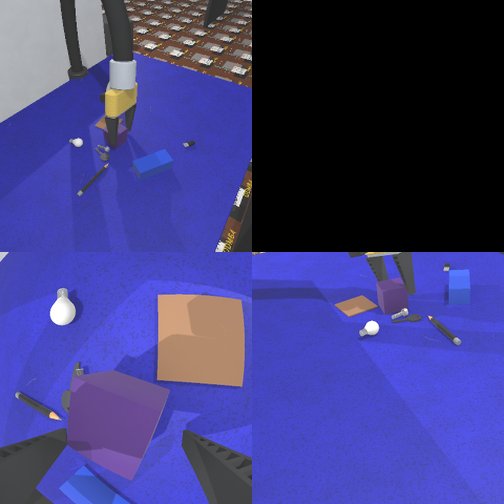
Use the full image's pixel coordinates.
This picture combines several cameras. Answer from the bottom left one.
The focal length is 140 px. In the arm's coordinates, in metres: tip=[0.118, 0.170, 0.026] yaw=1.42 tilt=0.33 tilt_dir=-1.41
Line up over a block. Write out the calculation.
Block: pixel (98, 499)
Going straight down, the gripper lands at: (133, 426)
Error right in the picture ≈ -0.037 m
Error up in the picture ≈ -0.103 m
Picture right, in the arm's axes = (cos(yaw), sin(yaw)) = (cos(1.42), sin(1.42)) = (0.150, 0.989)
Picture up, in the arm's axes = (-sin(yaw), cos(yaw)) = (-0.989, 0.150)
Move = error right * picture right + error up * picture up = -0.037 * (0.150, 0.989) + (-0.103) * (-0.989, 0.150) = (0.096, -0.052) m
New position = tip + move = (0.118, 0.170) + (0.096, -0.052) = (0.214, 0.118) m
Length of the move = sqrt(0.096^2 + (-0.052)^2) = 0.109 m
Lined up before the move (within 0.02 m)? 0.109 >= 0.02, so no
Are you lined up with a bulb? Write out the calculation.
Bulb: pixel (62, 308)
Going straight down, the gripper lands at: (133, 426)
Error right in the picture ≈ -0.060 m
Error up in the picture ≈ 0.111 m
Picture right, in the arm's axes = (cos(yaw), sin(yaw)) = (cos(1.42), sin(1.42)) = (0.150, 0.989)
Picture up, in the arm's axes = (-sin(yaw), cos(yaw)) = (-0.989, 0.150)
Move = error right * picture right + error up * picture up = -0.060 * (0.150, 0.989) + 0.111 * (-0.989, 0.150) = (-0.119, -0.043) m
New position = tip + move = (0.118, 0.170) + (-0.119, -0.043) = (-0.001, 0.127) m
Length of the move = sqrt((-0.119)^2 + (-0.043)^2) = 0.127 m
Lined up (within 0.02 m)? 0.127 >= 0.02, so no
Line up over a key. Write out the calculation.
Key: pixel (67, 392)
Going straight down, the gripper lands at: (133, 426)
Error right in the picture ≈ -0.075 m
Error up in the picture ≈ 0.027 m
Picture right, in the arm's axes = (cos(yaw), sin(yaw)) = (cos(1.42), sin(1.42)) = (0.150, 0.989)
Picture up, in the arm's axes = (-sin(yaw), cos(yaw)) = (-0.989, 0.150)
Move = error right * picture right + error up * picture up = -0.075 * (0.150, 0.989) + 0.027 * (-0.989, 0.150) = (-0.038, -0.070) m
New position = tip + move = (0.118, 0.170) + (-0.038, -0.070) = (0.080, 0.100) m
Length of the move = sqrt((-0.038)^2 + (-0.070)^2) = 0.080 m
Lined up before the move (within 0.02 m)? 0.080 >= 0.02, so no
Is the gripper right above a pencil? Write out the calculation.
Pencil: pixel (37, 406)
Going straight down, the gripper lands at: (133, 426)
Error right in the picture ≈ -0.135 m
Error up in the picture ≈ 0.004 m
Picture right, in the arm's axes = (cos(yaw), sin(yaw)) = (cos(1.42), sin(1.42)) = (0.150, 0.989)
Picture up, in the arm's axes = (-sin(yaw), cos(yaw)) = (-0.989, 0.150)
Move = error right * picture right + error up * picture up = -0.135 * (0.150, 0.989) + 0.004 * (-0.989, 0.150) = (-0.024, -0.133) m
New position = tip + move = (0.118, 0.170) + (-0.024, -0.133) = (0.094, 0.037) m
Length of the move = sqrt((-0.024)^2 + (-0.133)^2) = 0.135 m
Lined up (within 0.02 m)? 0.135 >= 0.02, so no
